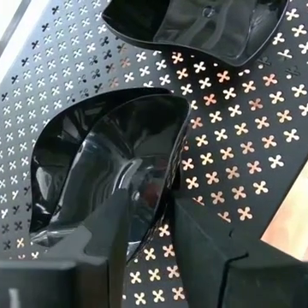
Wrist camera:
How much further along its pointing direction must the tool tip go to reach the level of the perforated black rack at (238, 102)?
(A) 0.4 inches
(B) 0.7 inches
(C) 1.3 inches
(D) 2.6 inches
D

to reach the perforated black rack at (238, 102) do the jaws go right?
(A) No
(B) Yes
B

